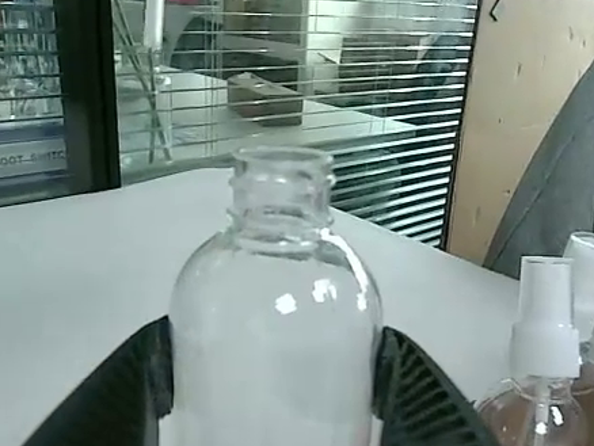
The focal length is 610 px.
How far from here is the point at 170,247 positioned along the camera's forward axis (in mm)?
573

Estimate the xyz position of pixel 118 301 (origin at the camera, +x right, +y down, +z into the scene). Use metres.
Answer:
(-0.138, 0.061, 0.472)

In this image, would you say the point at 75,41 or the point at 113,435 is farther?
the point at 75,41

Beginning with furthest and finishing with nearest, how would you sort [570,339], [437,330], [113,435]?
[437,330] → [570,339] → [113,435]

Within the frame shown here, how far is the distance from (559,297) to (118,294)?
35.3 cm

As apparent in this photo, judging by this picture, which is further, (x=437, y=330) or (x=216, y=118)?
(x=216, y=118)

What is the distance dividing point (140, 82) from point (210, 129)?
0.456ft

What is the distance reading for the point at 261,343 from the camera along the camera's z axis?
11.6 centimetres

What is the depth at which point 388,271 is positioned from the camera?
569mm

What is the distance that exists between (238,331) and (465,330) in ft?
1.300

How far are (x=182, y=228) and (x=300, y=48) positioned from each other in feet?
1.710

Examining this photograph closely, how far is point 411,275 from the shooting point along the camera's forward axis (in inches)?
22.29

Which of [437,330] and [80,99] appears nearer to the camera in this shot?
[437,330]

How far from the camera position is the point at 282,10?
0.981 metres

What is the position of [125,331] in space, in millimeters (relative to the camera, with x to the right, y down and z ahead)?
(-123, 78, 435)

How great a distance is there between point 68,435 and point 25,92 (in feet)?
2.374

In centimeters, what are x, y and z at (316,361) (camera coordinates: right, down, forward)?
(0.4, 2.7, 11.8)

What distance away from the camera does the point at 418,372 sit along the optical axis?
4.47 inches

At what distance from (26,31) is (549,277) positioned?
0.682 m

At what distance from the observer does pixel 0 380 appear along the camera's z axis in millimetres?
373

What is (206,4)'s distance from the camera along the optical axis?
2.912 feet

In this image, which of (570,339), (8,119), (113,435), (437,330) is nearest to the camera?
(113,435)

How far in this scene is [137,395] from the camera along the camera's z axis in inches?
4.15
